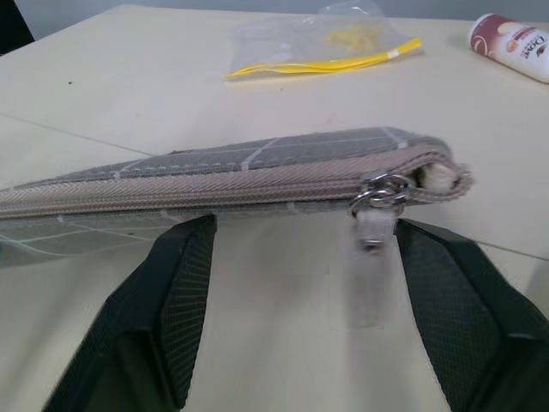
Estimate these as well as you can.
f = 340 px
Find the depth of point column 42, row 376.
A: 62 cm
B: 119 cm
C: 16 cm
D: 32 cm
C
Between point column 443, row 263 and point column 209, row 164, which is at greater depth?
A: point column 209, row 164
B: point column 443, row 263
A
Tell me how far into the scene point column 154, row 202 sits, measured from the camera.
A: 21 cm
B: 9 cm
B
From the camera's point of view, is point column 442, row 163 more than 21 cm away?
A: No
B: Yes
A
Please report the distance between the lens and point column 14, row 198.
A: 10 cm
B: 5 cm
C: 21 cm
A
